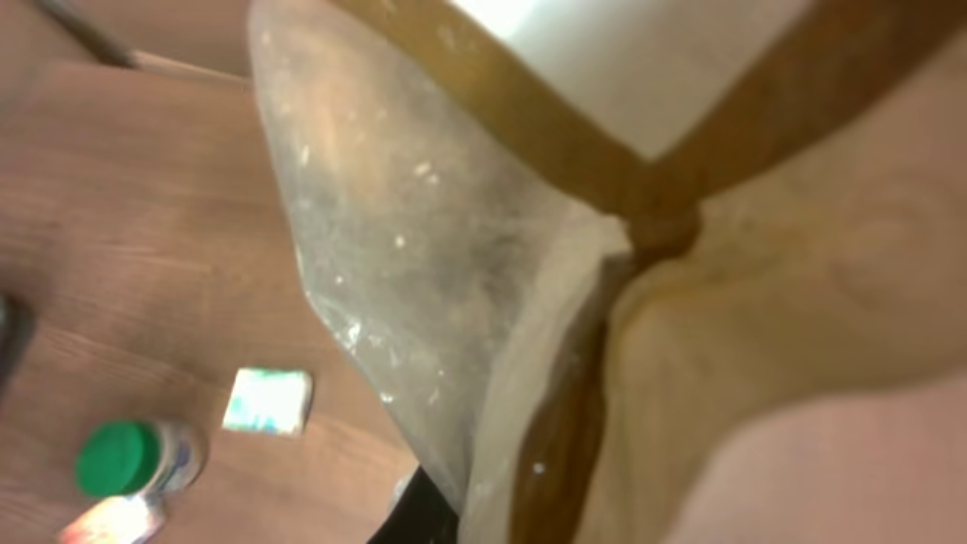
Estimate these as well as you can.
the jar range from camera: 17 in.
